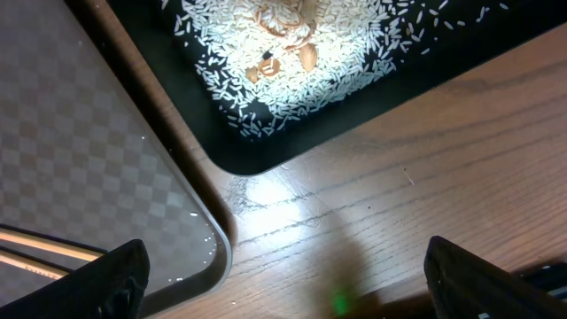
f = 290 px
Question: Estimate how far the point at (423,216) lies from the point at (217,290) in the physical scene. I need it in cm. No need to be exact. Leave out the unit.
Answer: 19

Question: Range to the point at (68,77)? I need it in cm. No need to be exact. Leave out the unit.
Answer: 19

Question: The point at (41,18) — depth? I need it in cm. No need to be exact. Leave out the unit.
Answer: 18

Question: What distance separates the point at (410,226) from the camera? I need it in cm. No need to be exact. Leave out the unit.
Answer: 24

Question: Depth estimate for the point at (260,194), please. I need it in cm. No need to be exact. Leave out the unit.
Answer: 23

Question: What's the camera depth reading for the point at (18,225)? I need it in cm. No need to be exact. Leave out the unit.
Answer: 23

Question: The point at (423,216) is how far from the camera? I need it in cm. No need to be exact. Leave out the unit.
Answer: 23

